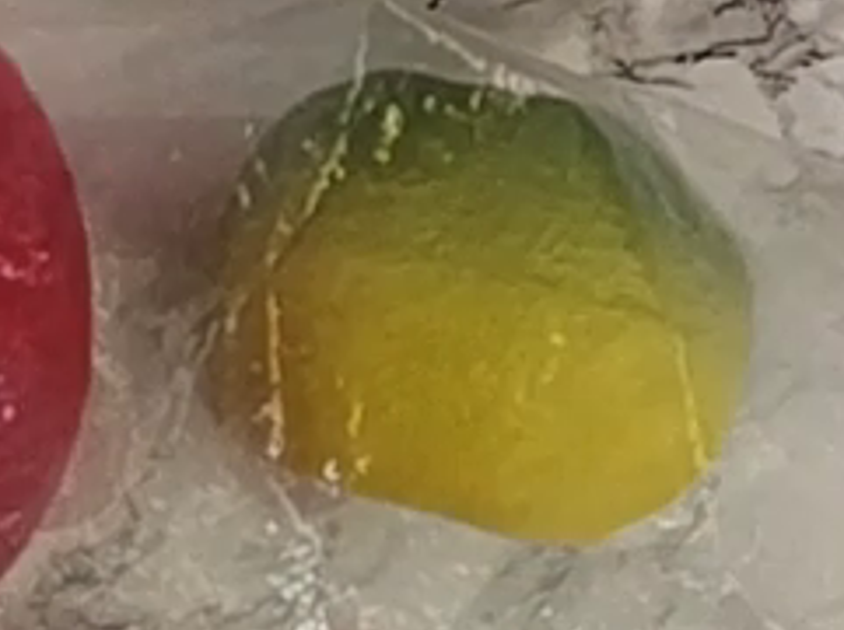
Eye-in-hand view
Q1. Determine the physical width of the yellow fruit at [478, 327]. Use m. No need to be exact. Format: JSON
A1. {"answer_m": 0.06}

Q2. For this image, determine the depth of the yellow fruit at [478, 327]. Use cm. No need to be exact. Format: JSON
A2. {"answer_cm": 13}

